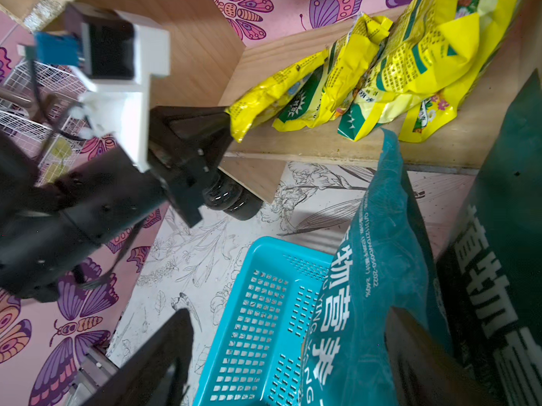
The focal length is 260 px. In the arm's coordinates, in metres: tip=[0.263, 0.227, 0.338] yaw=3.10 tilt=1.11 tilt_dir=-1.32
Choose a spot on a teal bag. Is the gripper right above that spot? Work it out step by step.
Teal bag: at (379, 270)
Where the gripper would land: (356, 336)
Offset right in the picture ≈ 0.018 m
Offset up in the picture ≈ 0.036 m
Picture right, in the arm's axes = (cos(yaw), sin(yaw)) = (cos(3.10), sin(3.10)) = (-0.999, 0.042)
Picture up, in the arm's axes = (-sin(yaw), cos(yaw)) = (-0.042, -0.999)
Move = offset right × picture right + offset up × picture up = 0.018 × (-0.999, 0.042) + 0.036 × (-0.042, -0.999) = (-0.019, -0.035) m
Goal = tip + move = (0.263, 0.227) + (-0.019, -0.035) = (0.244, 0.192) m
Length of the move = √((-0.019)² + (-0.035)²) = 0.040 m
Lined up (within 0.02 m)? 0.040 ≥ 0.02, so no
